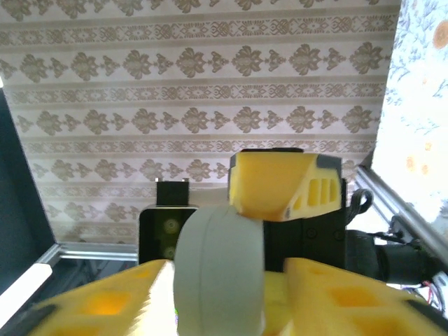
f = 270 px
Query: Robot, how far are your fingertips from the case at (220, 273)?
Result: The fingertips are 1.2 cm from the case at (220, 273).
